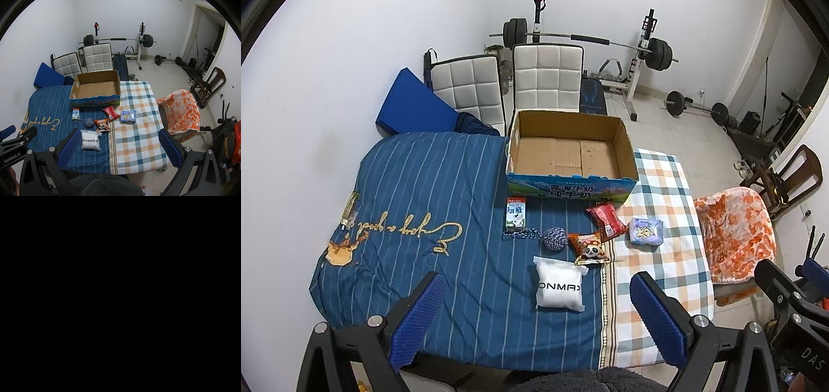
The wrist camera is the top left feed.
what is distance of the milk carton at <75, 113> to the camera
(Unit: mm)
About 558 mm from the camera.

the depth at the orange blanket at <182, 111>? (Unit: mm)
Depth: 598 mm.

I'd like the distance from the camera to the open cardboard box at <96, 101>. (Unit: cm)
About 55.8 cm from the camera.

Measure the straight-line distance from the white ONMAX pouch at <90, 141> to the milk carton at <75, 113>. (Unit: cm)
Estimated: 21.8 cm.

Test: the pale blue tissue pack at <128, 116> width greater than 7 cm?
yes

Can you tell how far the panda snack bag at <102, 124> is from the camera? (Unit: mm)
Around 510 mm.

